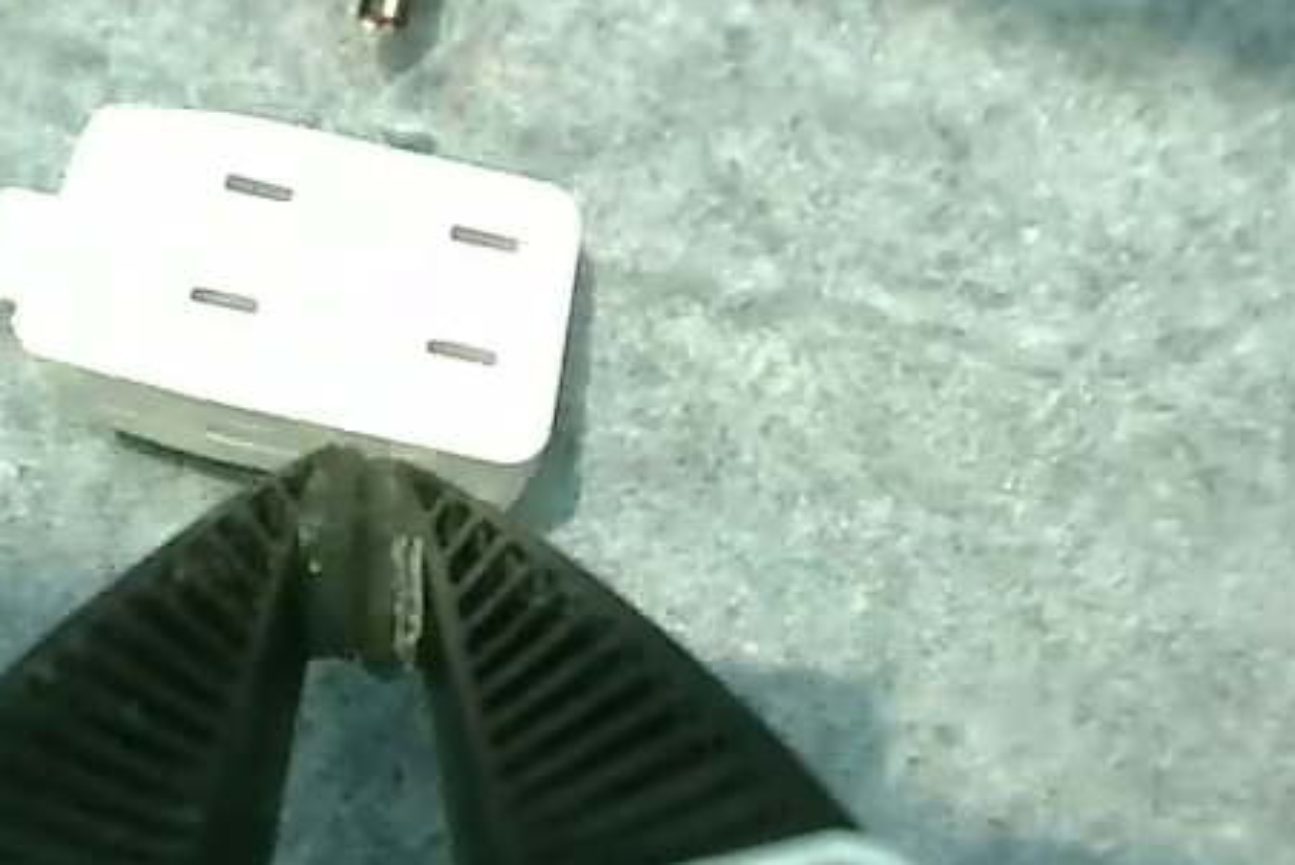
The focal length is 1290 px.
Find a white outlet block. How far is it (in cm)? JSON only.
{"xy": [297, 303], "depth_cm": 12.6}
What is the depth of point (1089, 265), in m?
0.14
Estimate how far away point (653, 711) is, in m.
0.09
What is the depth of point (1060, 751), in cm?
15.1
